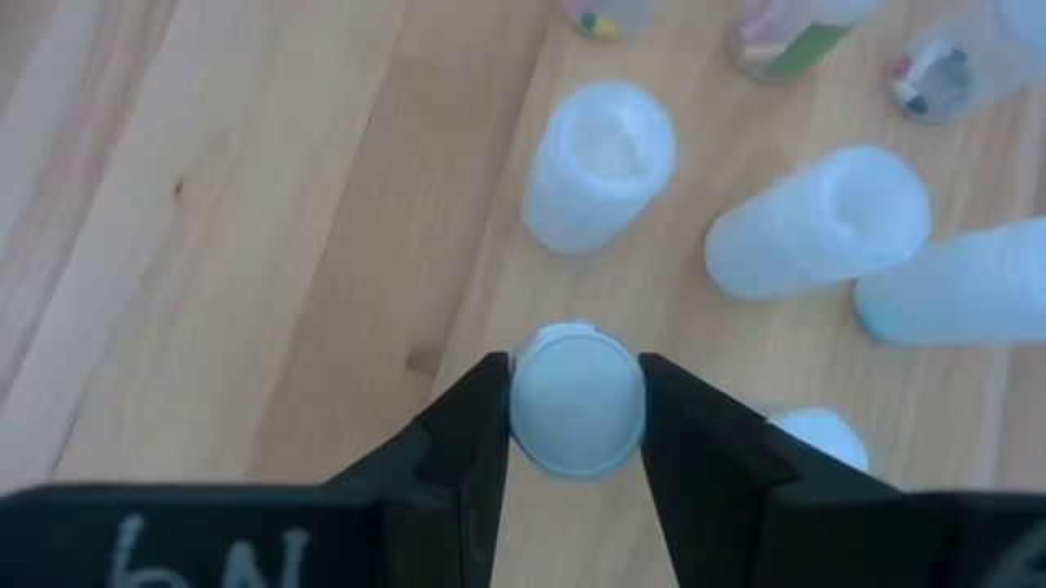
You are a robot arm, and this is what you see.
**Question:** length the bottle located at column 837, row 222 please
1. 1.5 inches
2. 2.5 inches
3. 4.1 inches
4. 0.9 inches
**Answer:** 2. 2.5 inches

